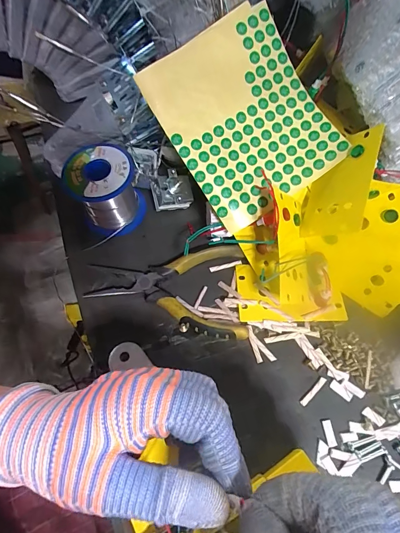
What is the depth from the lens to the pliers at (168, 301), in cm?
30.6
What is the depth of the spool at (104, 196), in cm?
32.7
